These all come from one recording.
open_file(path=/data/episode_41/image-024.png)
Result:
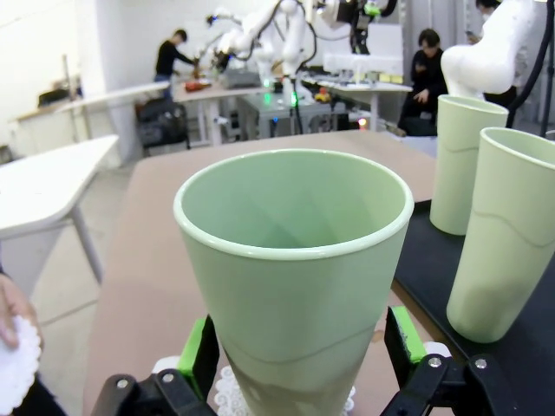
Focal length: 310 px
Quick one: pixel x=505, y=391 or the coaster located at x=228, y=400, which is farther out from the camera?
The coaster located at x=228, y=400.

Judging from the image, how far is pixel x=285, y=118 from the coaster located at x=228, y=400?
6.5 feet.

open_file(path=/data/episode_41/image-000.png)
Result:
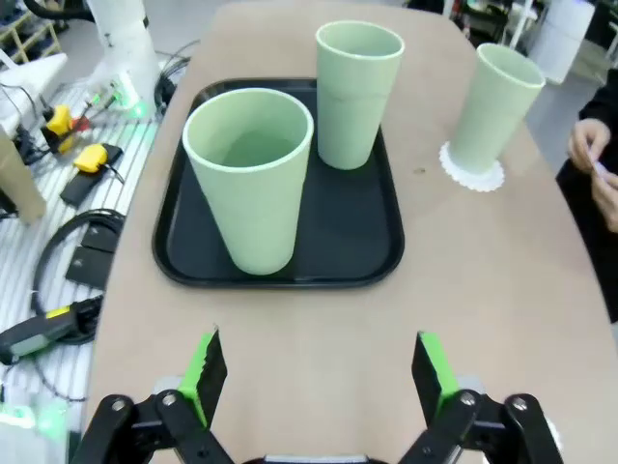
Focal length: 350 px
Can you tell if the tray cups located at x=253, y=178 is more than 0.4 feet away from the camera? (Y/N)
Y.

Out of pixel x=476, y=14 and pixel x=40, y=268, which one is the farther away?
Pixel x=476, y=14.

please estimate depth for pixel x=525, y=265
1.2 feet.

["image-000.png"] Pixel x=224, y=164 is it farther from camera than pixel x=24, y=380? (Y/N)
N.

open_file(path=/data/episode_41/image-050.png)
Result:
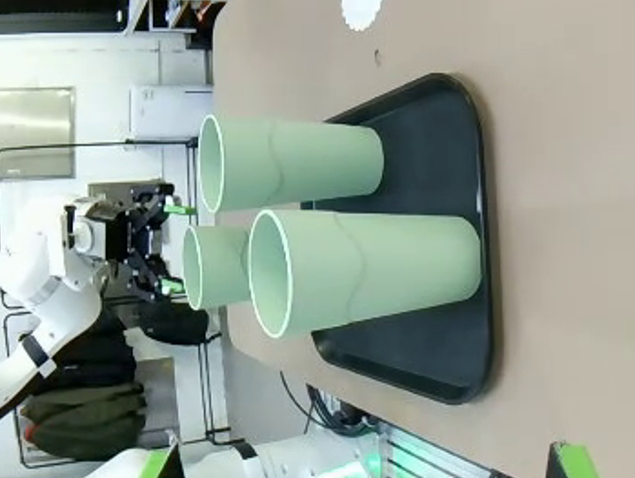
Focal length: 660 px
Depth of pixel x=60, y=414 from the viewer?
12.1 feet.

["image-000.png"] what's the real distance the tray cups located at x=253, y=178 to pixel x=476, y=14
9.7 feet.

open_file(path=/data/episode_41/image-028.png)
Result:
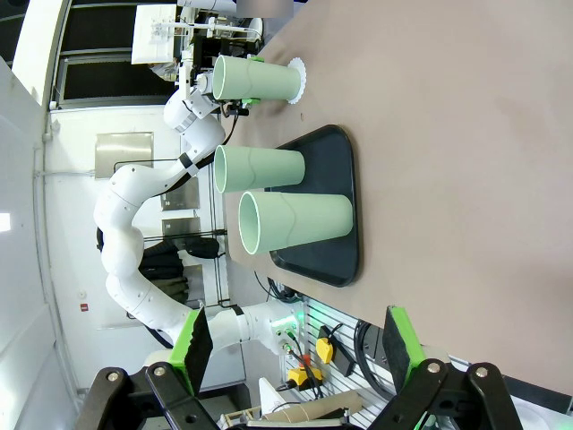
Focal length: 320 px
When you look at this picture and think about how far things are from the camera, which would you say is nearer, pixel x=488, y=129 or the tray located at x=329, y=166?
Pixel x=488, y=129.

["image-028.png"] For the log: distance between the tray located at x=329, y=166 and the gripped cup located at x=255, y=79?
0.7 feet.

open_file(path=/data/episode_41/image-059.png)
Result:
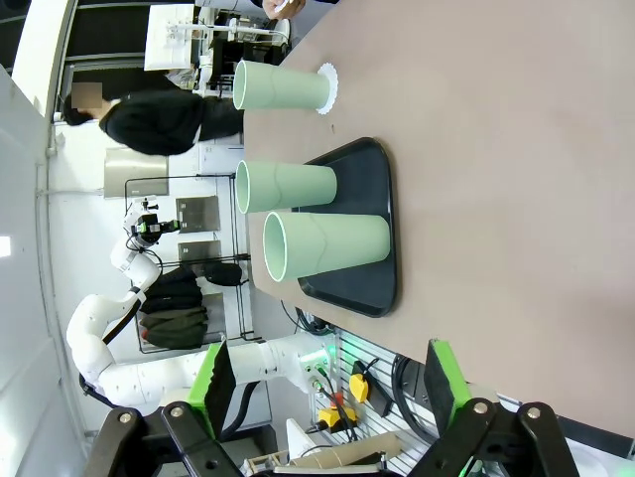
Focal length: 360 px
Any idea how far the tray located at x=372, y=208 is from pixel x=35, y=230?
12.8 feet.

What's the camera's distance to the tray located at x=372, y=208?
1.7 feet.

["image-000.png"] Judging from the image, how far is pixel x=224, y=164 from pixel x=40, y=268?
1.5 feet.

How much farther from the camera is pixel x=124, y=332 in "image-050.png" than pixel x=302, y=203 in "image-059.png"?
10.8 feet.

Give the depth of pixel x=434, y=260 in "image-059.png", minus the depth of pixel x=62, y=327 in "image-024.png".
-2.7 feet.

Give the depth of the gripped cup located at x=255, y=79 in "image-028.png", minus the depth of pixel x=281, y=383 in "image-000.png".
0.9 feet.

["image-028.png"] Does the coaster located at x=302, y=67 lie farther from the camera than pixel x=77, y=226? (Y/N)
N.

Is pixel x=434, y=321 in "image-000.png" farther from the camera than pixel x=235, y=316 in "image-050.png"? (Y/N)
N.

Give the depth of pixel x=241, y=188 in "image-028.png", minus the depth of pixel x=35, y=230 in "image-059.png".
-7.8 feet.

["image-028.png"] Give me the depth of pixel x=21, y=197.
8.6 feet.

